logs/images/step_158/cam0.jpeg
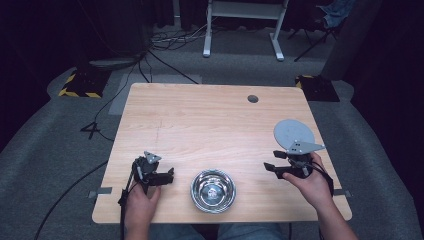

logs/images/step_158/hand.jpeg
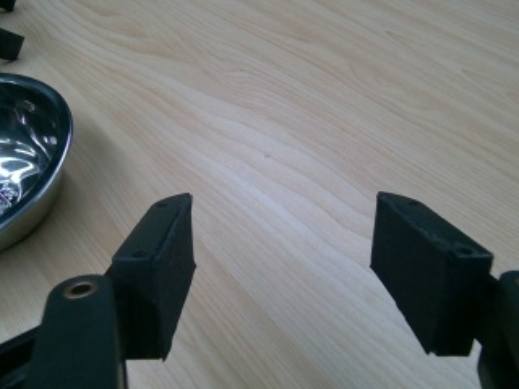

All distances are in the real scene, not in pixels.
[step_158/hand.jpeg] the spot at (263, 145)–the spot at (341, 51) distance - 0.129 m
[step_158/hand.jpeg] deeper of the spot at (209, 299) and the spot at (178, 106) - the spot at (178, 106)
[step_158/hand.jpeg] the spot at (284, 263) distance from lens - 0.199 m
